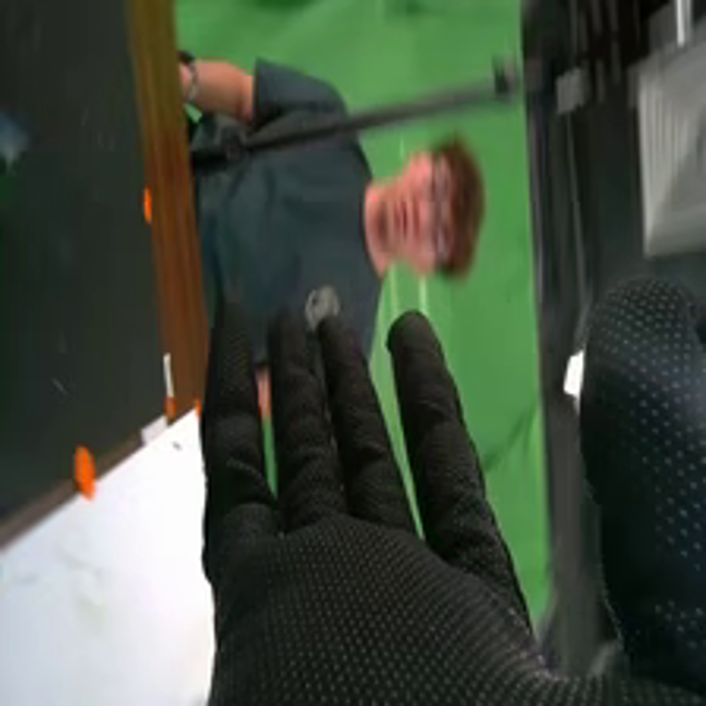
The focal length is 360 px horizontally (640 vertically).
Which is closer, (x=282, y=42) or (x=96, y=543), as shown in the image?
(x=96, y=543)

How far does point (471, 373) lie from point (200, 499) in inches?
46.55

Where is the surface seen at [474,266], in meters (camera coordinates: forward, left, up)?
(1.414, -0.468, 0.188)

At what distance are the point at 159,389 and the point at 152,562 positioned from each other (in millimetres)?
88

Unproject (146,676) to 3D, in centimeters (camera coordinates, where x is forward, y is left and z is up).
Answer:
(27.3, 16.2, -14.2)

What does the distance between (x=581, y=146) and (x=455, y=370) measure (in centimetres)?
148.2

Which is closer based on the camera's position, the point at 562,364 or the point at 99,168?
the point at 99,168

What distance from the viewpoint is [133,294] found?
304 millimetres

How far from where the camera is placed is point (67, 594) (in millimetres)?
209

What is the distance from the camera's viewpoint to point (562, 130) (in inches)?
91.31

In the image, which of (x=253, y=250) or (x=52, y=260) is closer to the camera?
(x=52, y=260)

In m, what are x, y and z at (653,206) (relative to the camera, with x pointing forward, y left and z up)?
(1.540, -1.298, 0.354)

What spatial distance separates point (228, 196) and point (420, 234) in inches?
17.63

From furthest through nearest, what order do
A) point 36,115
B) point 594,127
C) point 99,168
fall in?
1. point 594,127
2. point 99,168
3. point 36,115

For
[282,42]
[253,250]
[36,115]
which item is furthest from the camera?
[282,42]

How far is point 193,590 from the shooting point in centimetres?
36.1

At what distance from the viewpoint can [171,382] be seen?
358mm

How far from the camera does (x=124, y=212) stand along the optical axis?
11.78 inches

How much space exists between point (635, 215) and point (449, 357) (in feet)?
4.33

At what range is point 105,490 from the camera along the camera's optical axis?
0.25 metres

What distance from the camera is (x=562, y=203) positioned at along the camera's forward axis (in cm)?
236.8

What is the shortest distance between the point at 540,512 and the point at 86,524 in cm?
151.7

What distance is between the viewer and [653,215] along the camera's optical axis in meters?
1.54
